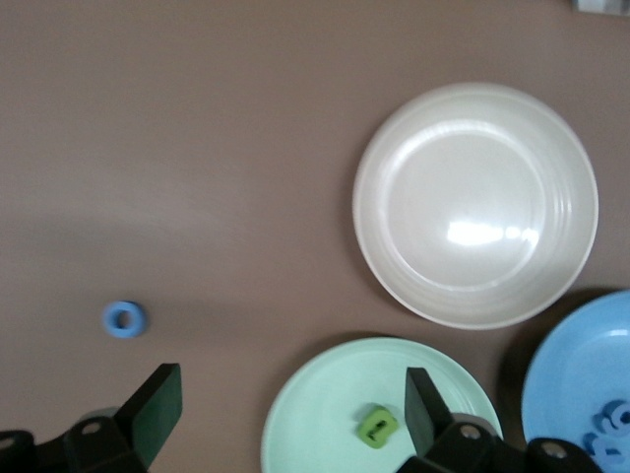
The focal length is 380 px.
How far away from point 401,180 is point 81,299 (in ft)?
0.954

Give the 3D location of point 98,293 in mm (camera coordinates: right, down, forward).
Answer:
(-189, 45, 327)

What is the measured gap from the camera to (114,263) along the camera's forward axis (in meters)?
0.326

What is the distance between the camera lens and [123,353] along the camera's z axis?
32.7cm

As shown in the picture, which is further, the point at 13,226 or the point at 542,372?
the point at 13,226

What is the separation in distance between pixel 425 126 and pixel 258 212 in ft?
0.507

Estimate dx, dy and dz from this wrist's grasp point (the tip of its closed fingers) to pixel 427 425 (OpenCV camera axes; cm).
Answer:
(4.5, -0.4, -4.5)

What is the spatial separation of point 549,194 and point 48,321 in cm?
43.4

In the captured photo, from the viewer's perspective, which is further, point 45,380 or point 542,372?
point 45,380

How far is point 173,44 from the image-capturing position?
0.321 meters

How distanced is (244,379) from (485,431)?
0.255 metres

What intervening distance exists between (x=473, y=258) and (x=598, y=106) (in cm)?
16.2

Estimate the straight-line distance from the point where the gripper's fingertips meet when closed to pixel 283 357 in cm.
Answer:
16.4

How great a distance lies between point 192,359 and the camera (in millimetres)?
326

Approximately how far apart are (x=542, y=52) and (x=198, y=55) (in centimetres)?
28.7

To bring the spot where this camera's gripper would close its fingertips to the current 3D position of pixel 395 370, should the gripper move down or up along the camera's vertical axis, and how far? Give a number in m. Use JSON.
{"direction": "down", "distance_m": 0.044}

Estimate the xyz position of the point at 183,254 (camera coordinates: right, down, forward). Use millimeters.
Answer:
(-114, 12, 324)

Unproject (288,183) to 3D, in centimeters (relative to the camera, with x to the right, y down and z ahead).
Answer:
(-2.4, -4.8, 32.1)

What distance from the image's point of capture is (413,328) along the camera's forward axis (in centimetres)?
31.9

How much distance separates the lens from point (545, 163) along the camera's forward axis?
0.996 feet

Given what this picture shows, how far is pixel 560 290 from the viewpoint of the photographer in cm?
28.5

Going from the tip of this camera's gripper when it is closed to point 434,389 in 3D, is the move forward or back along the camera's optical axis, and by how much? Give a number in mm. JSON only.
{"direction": "back", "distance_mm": 34}

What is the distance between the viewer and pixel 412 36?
315mm

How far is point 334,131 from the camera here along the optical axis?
12.54 inches
